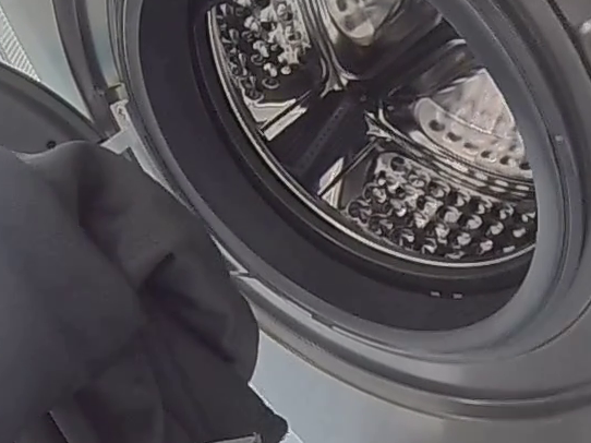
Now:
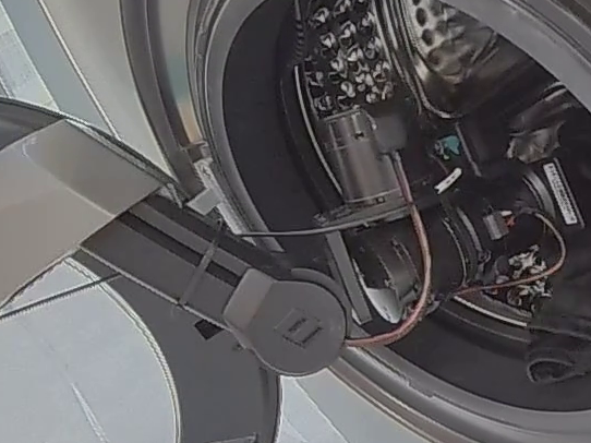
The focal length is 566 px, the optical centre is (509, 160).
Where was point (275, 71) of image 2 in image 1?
[190, 7]
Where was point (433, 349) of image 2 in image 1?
[329, 281]
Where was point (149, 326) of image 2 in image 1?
hidden
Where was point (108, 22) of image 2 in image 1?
out of view
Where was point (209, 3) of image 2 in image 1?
out of view
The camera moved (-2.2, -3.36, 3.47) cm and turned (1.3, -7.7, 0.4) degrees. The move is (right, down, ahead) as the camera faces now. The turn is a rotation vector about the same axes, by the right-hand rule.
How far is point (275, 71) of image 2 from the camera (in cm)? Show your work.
In image 1: (190, 7)
Lens distortion: too large to triangulate
Depth ~ 34.8 cm
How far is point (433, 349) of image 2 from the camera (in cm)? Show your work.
In image 1: (329, 281)
Lens distortion: too large to triangulate
Depth ~ 40.5 cm
